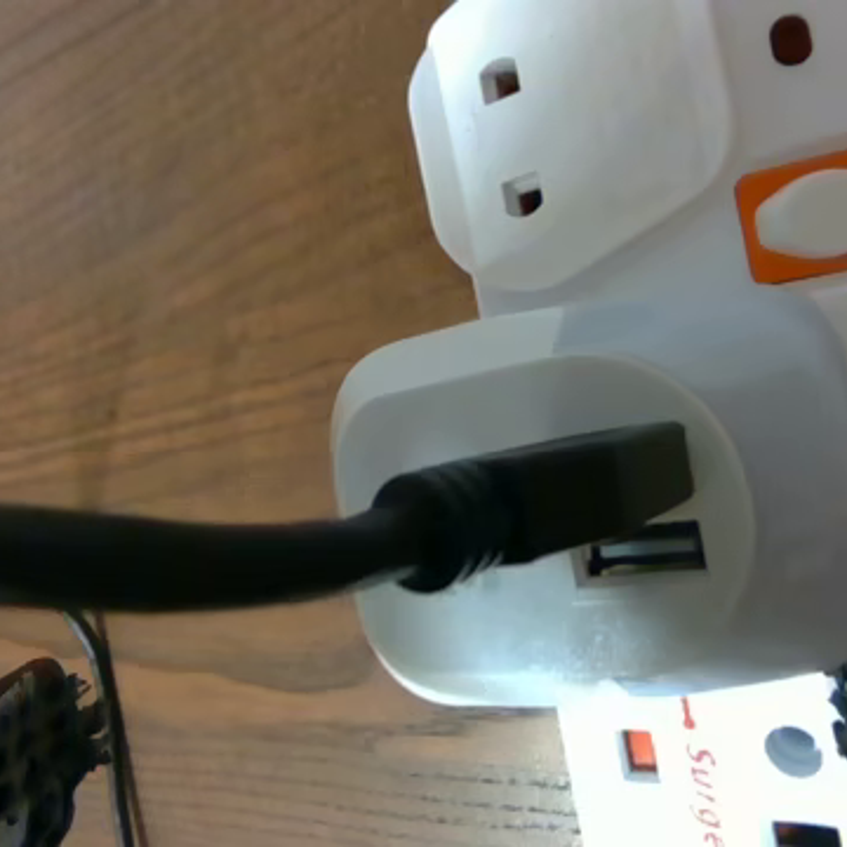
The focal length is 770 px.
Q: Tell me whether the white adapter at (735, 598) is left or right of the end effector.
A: Going by the photo, right.
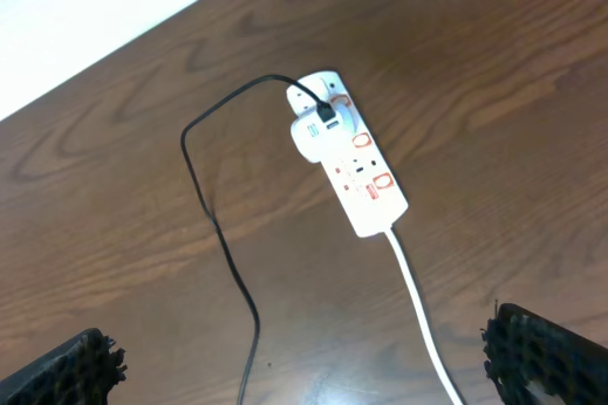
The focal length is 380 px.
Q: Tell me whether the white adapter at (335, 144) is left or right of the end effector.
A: Going by the photo, right.
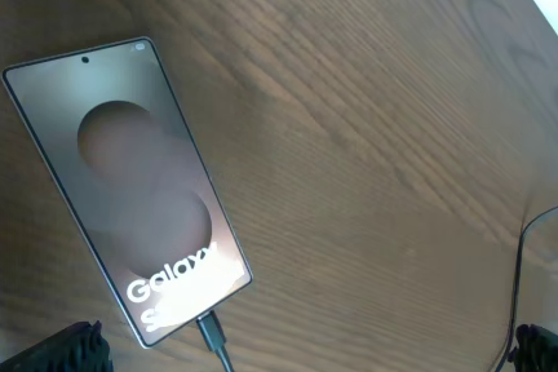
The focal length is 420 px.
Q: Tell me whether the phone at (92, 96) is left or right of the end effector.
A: Going by the photo, left.
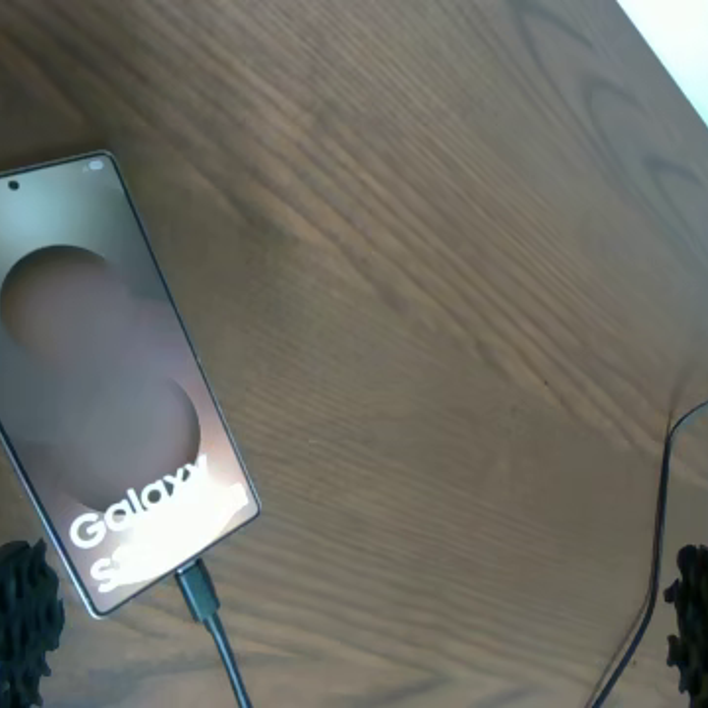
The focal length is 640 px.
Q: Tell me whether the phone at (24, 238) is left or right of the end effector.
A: Going by the photo, left.
